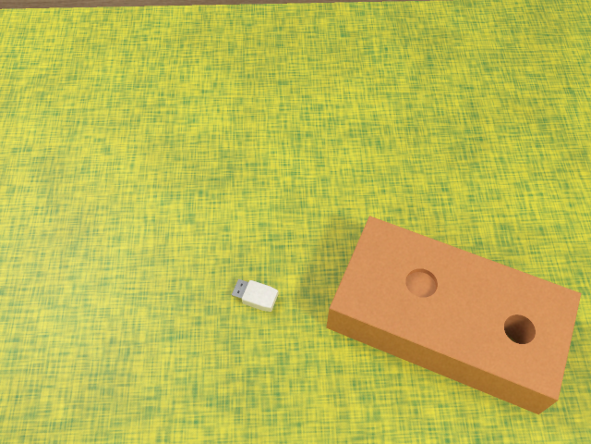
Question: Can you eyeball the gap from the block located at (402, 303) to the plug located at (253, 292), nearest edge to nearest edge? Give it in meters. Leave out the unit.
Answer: 0.043

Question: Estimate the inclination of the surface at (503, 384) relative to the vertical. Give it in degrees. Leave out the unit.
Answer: 1

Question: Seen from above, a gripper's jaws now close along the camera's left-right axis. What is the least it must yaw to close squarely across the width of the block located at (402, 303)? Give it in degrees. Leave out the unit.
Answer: 68

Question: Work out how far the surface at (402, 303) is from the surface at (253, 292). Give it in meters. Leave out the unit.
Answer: 0.111

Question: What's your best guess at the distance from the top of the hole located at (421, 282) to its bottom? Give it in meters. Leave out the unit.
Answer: 0.006

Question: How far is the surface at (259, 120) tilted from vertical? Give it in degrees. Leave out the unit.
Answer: 90

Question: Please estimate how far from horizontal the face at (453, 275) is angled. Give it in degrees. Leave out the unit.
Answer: 0

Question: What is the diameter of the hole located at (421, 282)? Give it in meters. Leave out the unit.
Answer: 0.023

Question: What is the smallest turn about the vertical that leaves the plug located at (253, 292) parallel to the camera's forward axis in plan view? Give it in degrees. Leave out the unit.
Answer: 72

